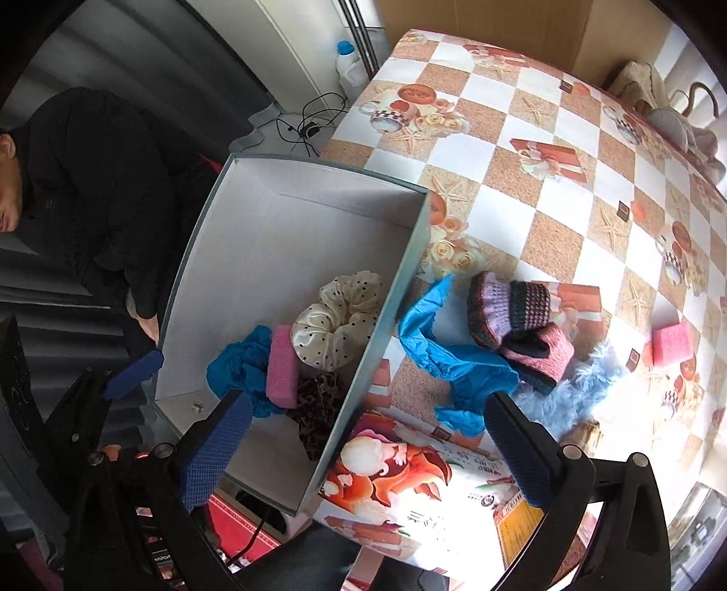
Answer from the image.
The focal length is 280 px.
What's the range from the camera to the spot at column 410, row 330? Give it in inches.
9.1
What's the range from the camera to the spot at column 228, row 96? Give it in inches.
29.4
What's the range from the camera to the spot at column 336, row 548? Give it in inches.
13.4
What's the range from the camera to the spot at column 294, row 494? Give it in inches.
8.3
